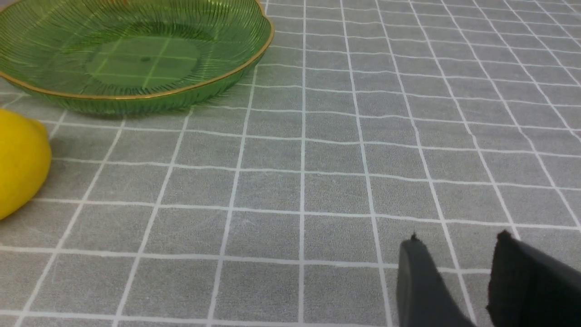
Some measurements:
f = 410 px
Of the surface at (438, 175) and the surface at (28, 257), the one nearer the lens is the surface at (28, 257).
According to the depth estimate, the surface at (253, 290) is 23.3 centimetres from the camera.
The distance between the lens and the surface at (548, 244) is 26.8 centimetres.
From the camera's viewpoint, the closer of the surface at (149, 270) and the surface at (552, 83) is the surface at (149, 270).
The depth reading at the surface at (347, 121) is 35.9 centimetres.
